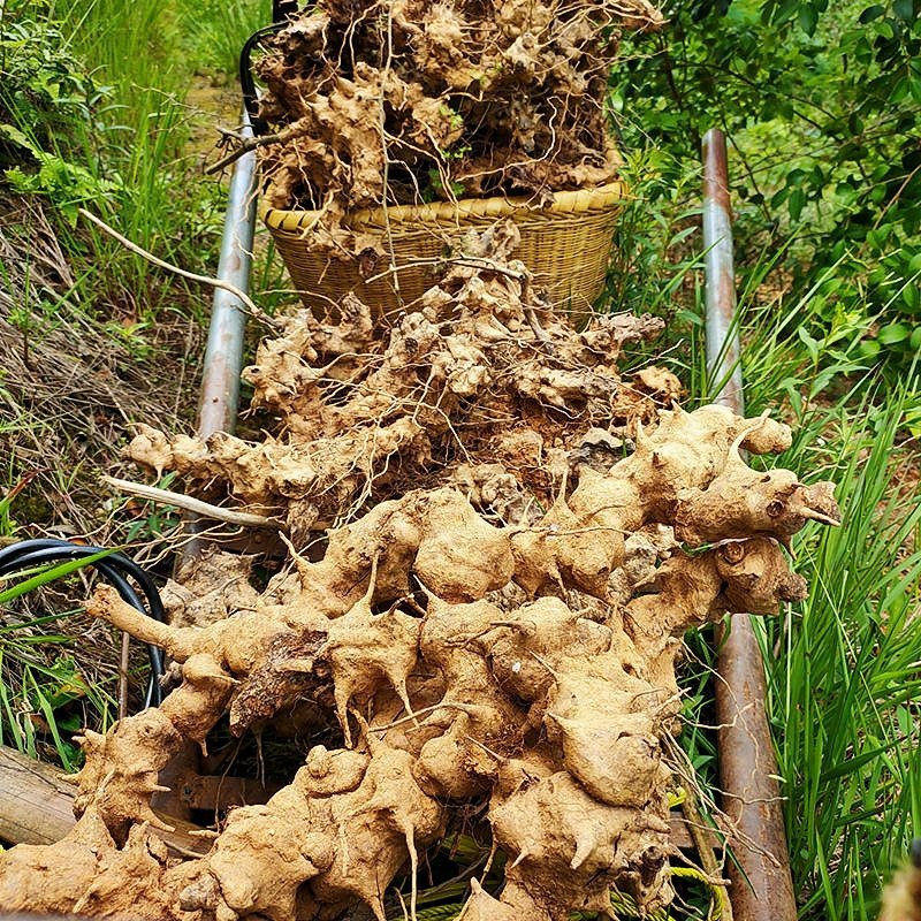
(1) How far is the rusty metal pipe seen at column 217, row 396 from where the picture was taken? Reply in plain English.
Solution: In camera coordinates, the rusty metal pipe seen at column 217, row 396 has a depth of 65.0 inches.
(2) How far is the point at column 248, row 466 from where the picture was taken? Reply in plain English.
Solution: In camera coordinates, the point at column 248, row 466 has a depth of 56.9 inches.
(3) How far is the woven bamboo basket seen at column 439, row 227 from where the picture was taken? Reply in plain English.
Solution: In camera coordinates, the woven bamboo basket seen at column 439, row 227 has a depth of 65.5 inches.
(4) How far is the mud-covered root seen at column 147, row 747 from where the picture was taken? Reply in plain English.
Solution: In camera coordinates, the mud-covered root seen at column 147, row 747 has a depth of 47.8 inches.
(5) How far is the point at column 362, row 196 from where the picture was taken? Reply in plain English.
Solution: In camera coordinates, the point at column 362, row 196 has a depth of 64.4 inches.
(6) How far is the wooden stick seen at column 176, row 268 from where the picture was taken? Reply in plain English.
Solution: In camera coordinates, the wooden stick seen at column 176, row 268 has a depth of 60.4 inches.
